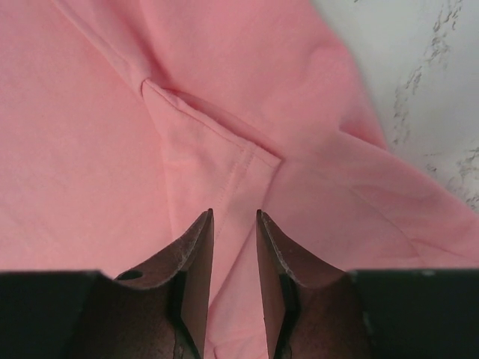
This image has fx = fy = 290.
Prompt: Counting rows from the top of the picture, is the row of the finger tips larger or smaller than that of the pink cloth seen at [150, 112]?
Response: The row number is larger for the finger tips.

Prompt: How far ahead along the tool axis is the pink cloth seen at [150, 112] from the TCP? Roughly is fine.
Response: About 6 cm along the axis.

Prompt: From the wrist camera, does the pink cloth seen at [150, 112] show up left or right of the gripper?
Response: From what I can see, left.

